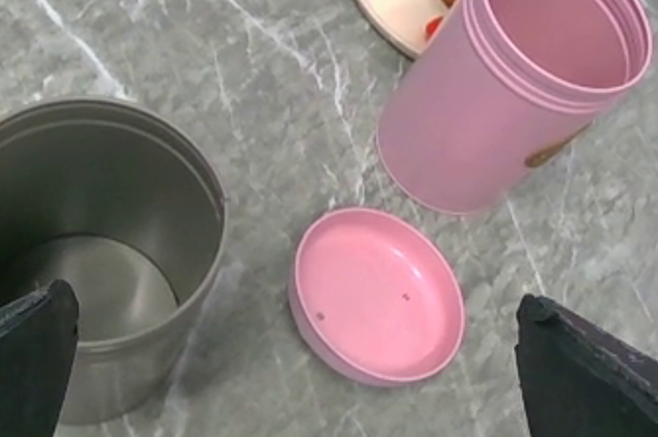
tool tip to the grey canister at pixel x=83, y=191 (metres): 0.252
